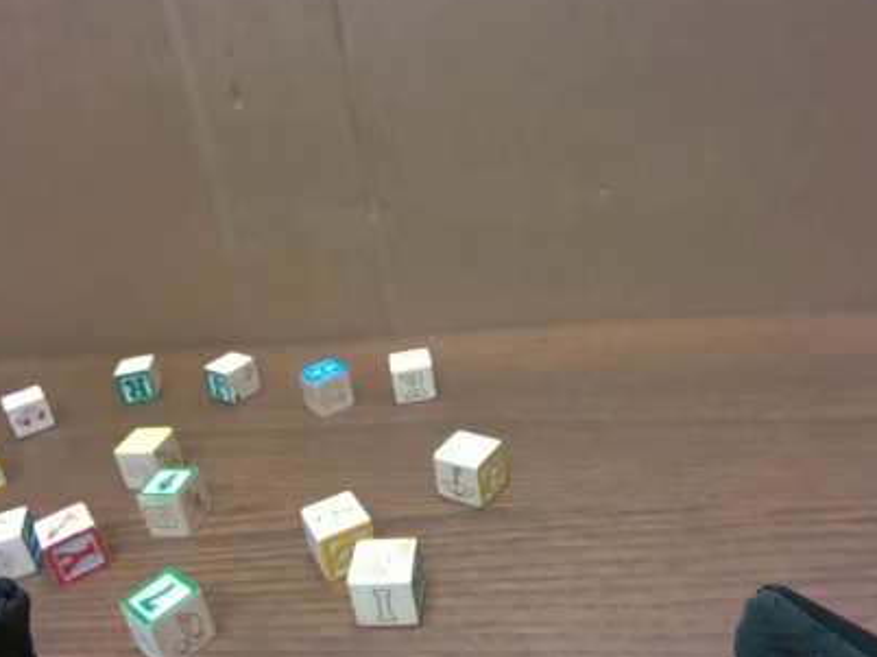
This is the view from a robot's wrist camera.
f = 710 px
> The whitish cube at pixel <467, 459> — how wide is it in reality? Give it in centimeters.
4.4 centimetres.
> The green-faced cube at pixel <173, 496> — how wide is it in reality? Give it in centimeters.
3.9 centimetres.
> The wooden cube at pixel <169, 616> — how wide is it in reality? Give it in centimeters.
3.8 centimetres.
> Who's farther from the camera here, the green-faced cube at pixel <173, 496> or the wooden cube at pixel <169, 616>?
The green-faced cube.
